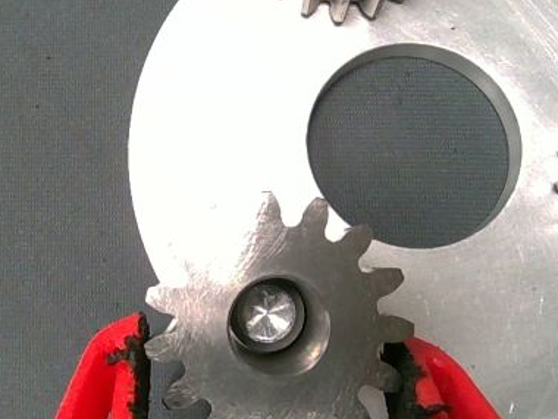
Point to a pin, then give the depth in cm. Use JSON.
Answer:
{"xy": [265, 319], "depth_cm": 9.2}

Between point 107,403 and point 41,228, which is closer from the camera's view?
point 107,403

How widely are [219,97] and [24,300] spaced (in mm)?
69

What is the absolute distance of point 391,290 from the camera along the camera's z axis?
9.0 centimetres

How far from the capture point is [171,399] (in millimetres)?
83

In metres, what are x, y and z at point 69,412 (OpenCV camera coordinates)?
(-0.028, 0.027, 0.074)

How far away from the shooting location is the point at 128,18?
0.147m

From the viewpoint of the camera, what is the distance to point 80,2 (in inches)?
5.79

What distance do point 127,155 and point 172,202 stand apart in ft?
0.063

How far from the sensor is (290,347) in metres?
0.092

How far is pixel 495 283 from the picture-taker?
133mm

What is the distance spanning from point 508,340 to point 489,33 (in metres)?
0.073

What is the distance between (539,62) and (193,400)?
11.5cm

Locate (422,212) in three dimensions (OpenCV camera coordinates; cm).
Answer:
(3.4, 0.1, 14.2)

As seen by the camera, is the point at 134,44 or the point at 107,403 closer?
the point at 107,403

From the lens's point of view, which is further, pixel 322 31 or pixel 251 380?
pixel 322 31

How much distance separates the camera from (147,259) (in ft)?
0.448

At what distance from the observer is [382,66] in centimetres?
14.8
